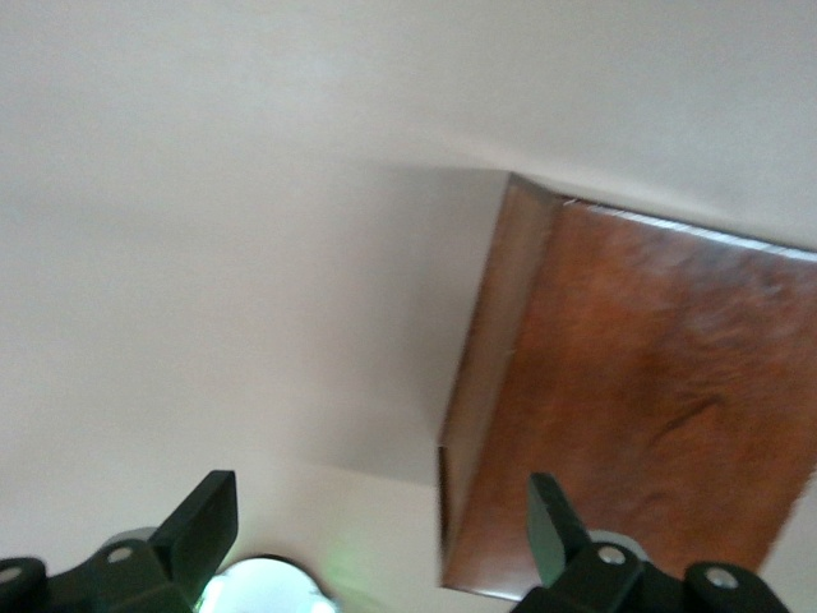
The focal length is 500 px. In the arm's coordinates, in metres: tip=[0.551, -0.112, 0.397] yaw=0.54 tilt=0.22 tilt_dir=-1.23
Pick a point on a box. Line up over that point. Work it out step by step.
Box: pixel (637, 409)
Going straight down, the gripper lands at: (417, 258)
Gap right in the image: about 0.166 m
Gap up in the image: about -0.071 m
Image right, in the arm's axes = (cos(yaw), sin(yaw)) = (cos(0.54), sin(0.54)) = (0.858, 0.514)
Image up, in the arm's axes = (-sin(yaw), cos(yaw)) = (-0.514, 0.858)
Move = gap right * image right + gap up * image up = 0.166 * (0.858, 0.514) + (-0.071) * (-0.514, 0.858) = (0.179, 0.024) m
New position = tip + move = (0.551, -0.112) + (0.179, 0.024) = (0.730, -0.088) m
Distance to move = sqrt(0.179^2 + 0.024^2) = 0.181 m
Lined up already (within 0.02 m)? 0.181 >= 0.02, so no
